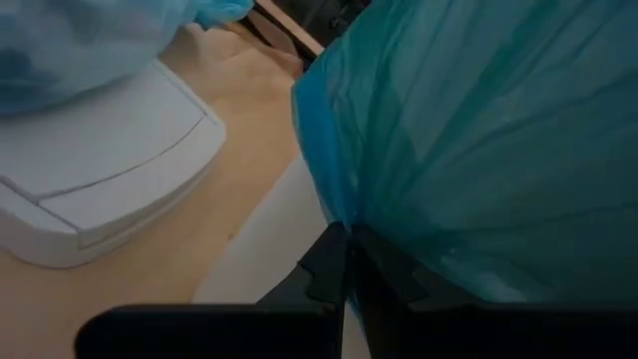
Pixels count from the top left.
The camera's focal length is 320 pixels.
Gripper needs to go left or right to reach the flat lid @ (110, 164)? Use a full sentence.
Measured against the claw, the flat lid @ (110, 164) lies left.
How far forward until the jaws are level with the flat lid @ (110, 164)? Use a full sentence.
In the gripper's forward direction, the gap from the tips to the flat lid @ (110, 164) measures 110 millimeters.
